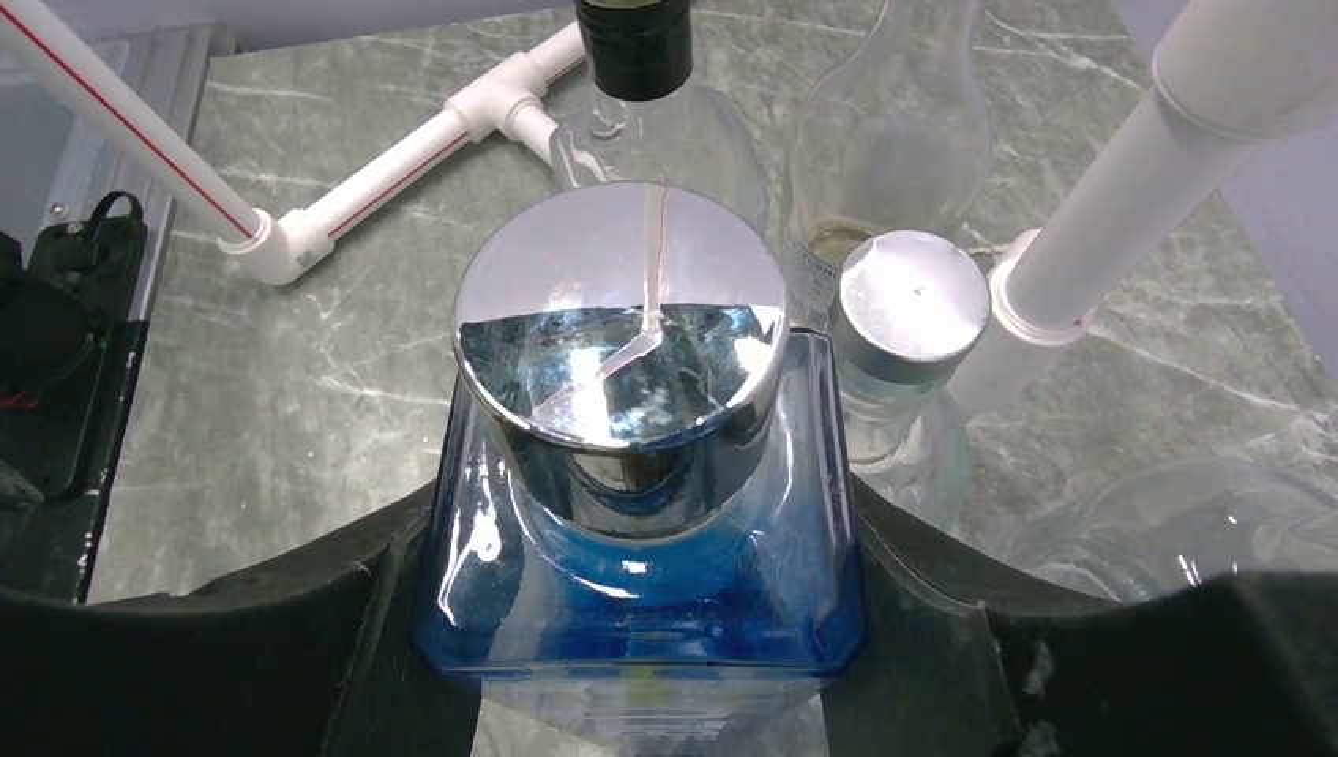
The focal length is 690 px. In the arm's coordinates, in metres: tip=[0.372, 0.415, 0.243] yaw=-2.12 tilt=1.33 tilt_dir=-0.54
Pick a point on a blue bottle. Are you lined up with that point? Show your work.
Blue bottle: at (638, 598)
Going straight down, the gripper lands at: (654, 461)
Offset right in the picture ≈ 0.003 m
Offset up in the picture ≈ -0.036 m
Picture right, in the arm's axes = (cos(yaw), sin(yaw)) = (cos(-2.12), sin(-2.12)) = (-0.522, -0.853)
Picture up, in the arm's axes = (-sin(yaw), cos(yaw)) = (0.853, -0.522)
Move = offset right × picture right + offset up × picture up = 0.003 × (-0.522, -0.853) + (-0.036) × (0.853, -0.522) = (-0.032, 0.016) m
New position = tip + move = (0.372, 0.415) + (-0.032, 0.016) = (0.340, 0.431) m
Length of the move = √((-0.032)² + 0.016²) = 0.036 m
Lined up (within 0.02 m)? 0.036 ≥ 0.02, so no
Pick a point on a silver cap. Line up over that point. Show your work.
Silver cap: at (912, 292)
Going straight down, the gripper lands at: (654, 461)
Offset right in the picture ≈ 0.056 m
Offset up in the picture ≈ 0.032 m
Picture right, in the arm's axes = (cos(yaw), sin(yaw)) = (cos(-2.12), sin(-2.12)) = (-0.522, -0.853)
Picture up, in the arm's axes = (-sin(yaw), cos(yaw)) = (0.853, -0.522)
Move = offset right × picture right + offset up × picture up = 0.056 × (-0.522, -0.853) + 0.032 × (0.853, -0.522) = (-0.002, -0.064) m
New position = tip + move = (0.372, 0.415) + (-0.002, -0.064) = (0.370, 0.351) m
Length of the move = √((-0.002)² + (-0.064)²) = 0.064 m
Already lined up (within 0.02 m)? 0.064 ≥ 0.02, so no
